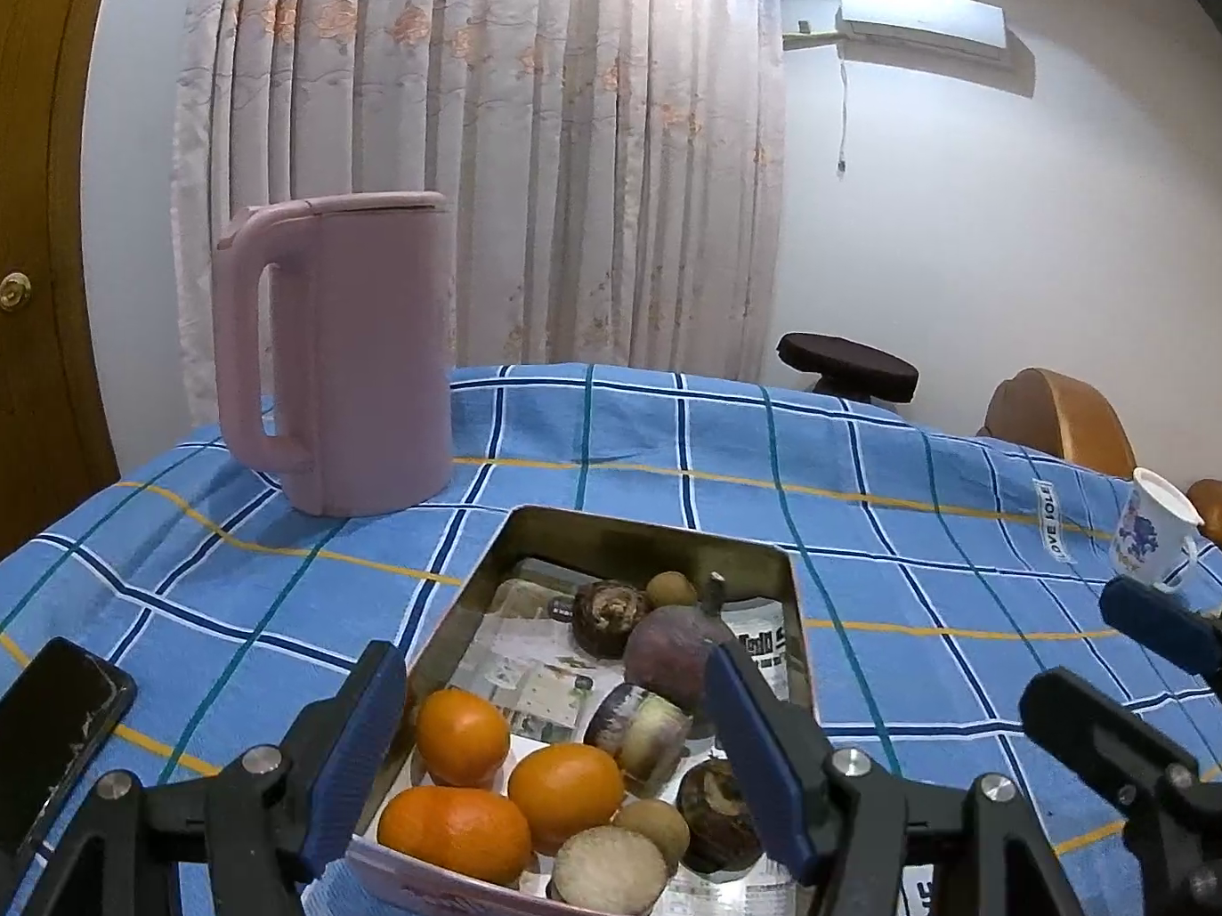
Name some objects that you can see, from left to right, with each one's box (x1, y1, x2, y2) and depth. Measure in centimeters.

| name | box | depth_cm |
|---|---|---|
| pink pitcher | [212, 192, 452, 517] | 29.5 |
| orange fruit | [377, 786, 532, 885] | 13.7 |
| orange fruit | [416, 689, 510, 787] | 17.6 |
| orange fruit | [507, 743, 625, 855] | 16.0 |
| small brown potato | [612, 799, 691, 870] | 15.7 |
| purple round vegetable | [624, 575, 734, 716] | 20.6 |
| small brown potato | [645, 571, 698, 608] | 26.9 |
| black stool | [778, 333, 919, 404] | 183.8 |

